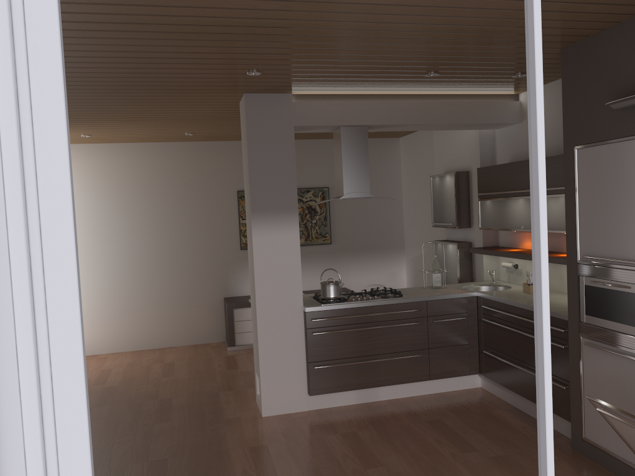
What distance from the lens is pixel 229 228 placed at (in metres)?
7.44

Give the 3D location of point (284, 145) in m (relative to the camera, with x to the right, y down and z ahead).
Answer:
(-0.28, -0.77, 4.60)

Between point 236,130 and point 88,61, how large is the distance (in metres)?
3.11

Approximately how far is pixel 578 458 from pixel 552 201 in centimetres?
186

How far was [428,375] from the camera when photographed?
16.1ft

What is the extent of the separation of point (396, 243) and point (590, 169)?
4606 mm

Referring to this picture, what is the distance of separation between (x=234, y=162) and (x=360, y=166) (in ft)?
9.85

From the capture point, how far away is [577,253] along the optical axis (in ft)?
11.9

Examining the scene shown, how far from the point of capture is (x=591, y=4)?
2.83 metres

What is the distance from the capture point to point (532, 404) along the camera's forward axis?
14.3 ft

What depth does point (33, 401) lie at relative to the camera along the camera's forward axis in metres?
1.04

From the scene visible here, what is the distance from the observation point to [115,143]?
7057mm

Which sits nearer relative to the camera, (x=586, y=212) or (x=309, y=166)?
(x=586, y=212)

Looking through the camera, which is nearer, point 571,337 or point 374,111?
point 571,337

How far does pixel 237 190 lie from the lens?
7441 mm

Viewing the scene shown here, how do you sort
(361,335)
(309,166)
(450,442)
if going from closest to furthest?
(450,442), (361,335), (309,166)

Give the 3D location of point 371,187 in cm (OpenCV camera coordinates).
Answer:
(77, -72, 788)

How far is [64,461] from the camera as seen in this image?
1078mm

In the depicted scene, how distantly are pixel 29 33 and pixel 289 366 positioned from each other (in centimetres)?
395

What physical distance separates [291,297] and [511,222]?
203 centimetres

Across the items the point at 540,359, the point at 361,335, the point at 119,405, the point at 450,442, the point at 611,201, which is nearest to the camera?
the point at 540,359

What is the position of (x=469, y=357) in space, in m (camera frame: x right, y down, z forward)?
(1.38, 1.08, 4.99)
